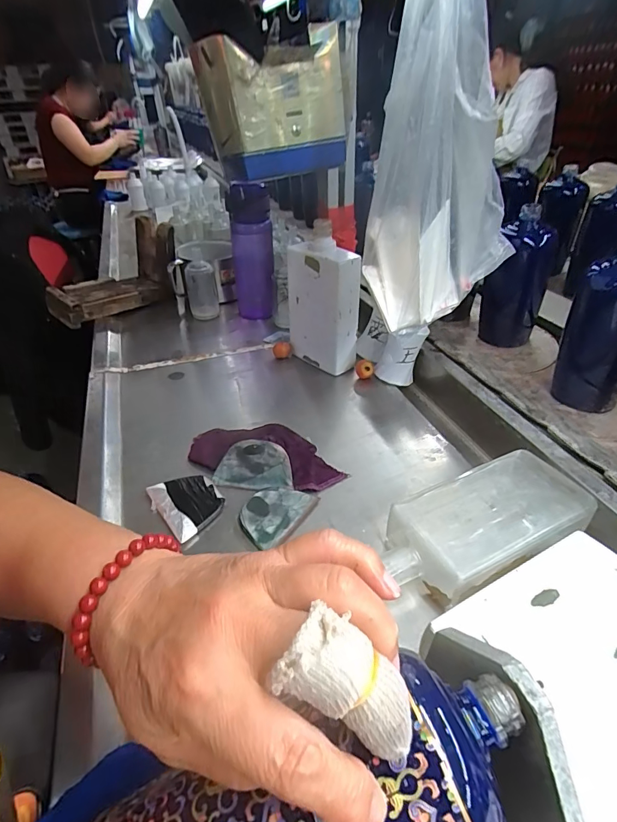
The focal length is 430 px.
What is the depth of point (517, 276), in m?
0.581
